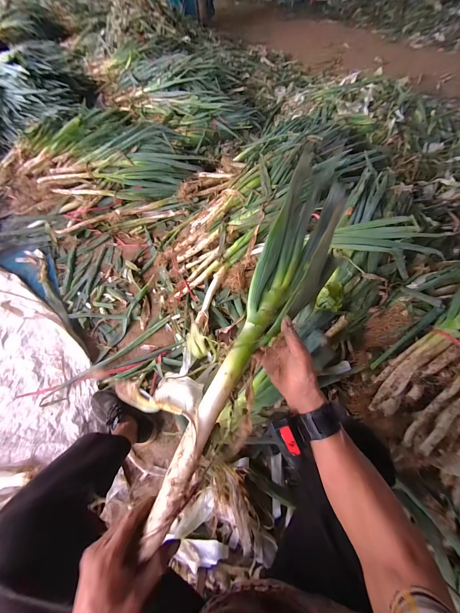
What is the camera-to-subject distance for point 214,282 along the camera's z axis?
102.5 centimetres

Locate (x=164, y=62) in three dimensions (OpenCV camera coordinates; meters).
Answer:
(-0.555, -2.058, 1.973)

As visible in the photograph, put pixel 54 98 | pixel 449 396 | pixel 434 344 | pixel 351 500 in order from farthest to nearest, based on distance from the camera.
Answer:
pixel 54 98
pixel 434 344
pixel 449 396
pixel 351 500

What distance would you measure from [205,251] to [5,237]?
1104 mm

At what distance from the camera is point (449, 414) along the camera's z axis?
543mm

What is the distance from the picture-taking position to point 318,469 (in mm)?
323

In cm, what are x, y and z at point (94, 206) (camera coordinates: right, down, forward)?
(-74.0, -54.8, 127.9)

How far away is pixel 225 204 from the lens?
112.4cm

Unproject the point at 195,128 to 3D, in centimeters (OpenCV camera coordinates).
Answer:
(-26.6, -137.3, 180.1)

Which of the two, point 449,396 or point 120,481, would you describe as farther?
point 120,481

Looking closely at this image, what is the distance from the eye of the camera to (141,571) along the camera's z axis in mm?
254

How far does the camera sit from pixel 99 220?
4.262ft

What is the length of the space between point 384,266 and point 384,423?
495 millimetres

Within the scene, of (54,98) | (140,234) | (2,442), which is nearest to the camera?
(2,442)

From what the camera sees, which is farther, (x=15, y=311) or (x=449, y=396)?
(x=15, y=311)

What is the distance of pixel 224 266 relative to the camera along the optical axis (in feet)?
3.32

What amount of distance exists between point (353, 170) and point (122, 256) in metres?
1.21

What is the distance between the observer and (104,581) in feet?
0.78

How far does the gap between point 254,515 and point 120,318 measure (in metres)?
0.84

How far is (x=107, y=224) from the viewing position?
1.30 meters

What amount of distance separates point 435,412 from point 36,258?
1693 millimetres

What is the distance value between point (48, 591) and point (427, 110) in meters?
2.70

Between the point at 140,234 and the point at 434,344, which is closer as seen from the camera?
the point at 434,344
